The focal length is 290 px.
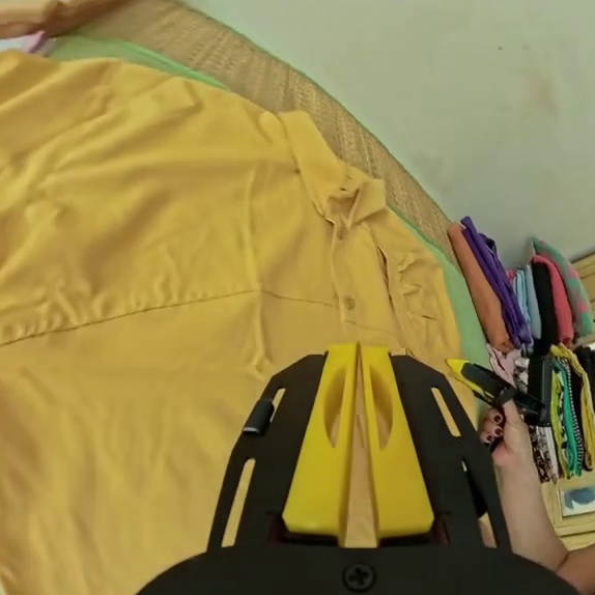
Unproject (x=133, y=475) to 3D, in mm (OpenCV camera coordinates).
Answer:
(-111, 104, 150)

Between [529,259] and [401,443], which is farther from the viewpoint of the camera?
[529,259]

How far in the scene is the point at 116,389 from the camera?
0.560 ft

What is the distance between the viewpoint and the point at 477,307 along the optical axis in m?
0.810

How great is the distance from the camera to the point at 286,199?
1.220 ft

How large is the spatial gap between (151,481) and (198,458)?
3.8 cm

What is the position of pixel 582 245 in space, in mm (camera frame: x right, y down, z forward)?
(1593, -408, 1152)

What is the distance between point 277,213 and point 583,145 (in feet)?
3.831

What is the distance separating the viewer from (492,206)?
1013mm

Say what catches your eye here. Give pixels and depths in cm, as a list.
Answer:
- yellow shirt (117, 245): 20.7 cm

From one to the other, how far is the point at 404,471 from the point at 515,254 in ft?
5.435

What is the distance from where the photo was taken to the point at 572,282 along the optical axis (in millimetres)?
925

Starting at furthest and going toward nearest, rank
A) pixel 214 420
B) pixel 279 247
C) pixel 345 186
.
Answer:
pixel 345 186 → pixel 279 247 → pixel 214 420

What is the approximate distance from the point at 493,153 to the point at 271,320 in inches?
39.79

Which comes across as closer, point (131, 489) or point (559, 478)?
point (131, 489)

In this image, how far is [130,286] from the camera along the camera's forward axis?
0.202m

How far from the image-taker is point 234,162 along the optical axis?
0.331m

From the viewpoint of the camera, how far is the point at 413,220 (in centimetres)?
71.5
